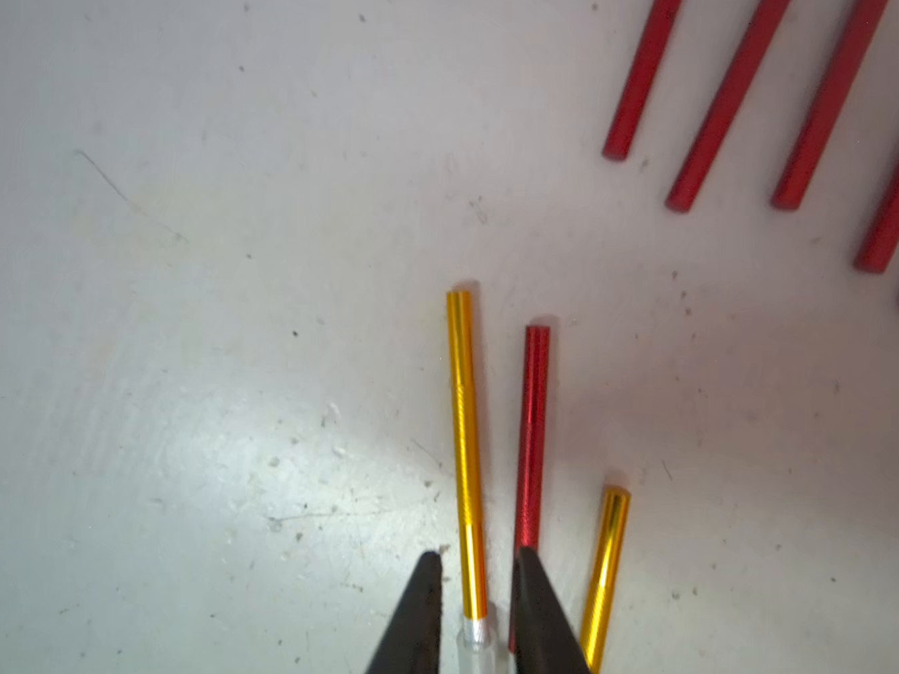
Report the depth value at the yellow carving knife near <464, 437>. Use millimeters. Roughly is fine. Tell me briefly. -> Somewhere near 139 mm.
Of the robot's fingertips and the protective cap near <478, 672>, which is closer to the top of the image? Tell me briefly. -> The robot's fingertips are closer to the top edge than the protective cap near <478, 672>.
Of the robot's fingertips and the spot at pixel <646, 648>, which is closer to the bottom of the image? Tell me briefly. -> The spot at pixel <646, 648> is closer to the bottom edge than the robot's fingertips.
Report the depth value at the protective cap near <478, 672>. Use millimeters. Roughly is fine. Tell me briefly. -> Somewhere near 148 mm.
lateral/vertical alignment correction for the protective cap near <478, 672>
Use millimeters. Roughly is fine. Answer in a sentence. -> Move 2 mm to the left and 75 mm down to align with the protective cap near <478, 672>.
